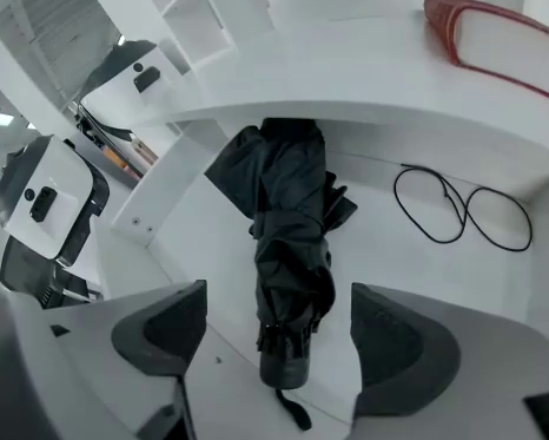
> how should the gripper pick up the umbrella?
close the jaws firmly around its handle and lift slowly so the loose fabric doesn't snag.
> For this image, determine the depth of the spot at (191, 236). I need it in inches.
10.7
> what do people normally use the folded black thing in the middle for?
it's an umbrella, used to keep rain off.
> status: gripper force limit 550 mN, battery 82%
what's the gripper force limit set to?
550 mN
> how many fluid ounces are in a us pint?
there are 16 us fluid ounces in a us pint.
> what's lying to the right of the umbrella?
a thin black looped cord
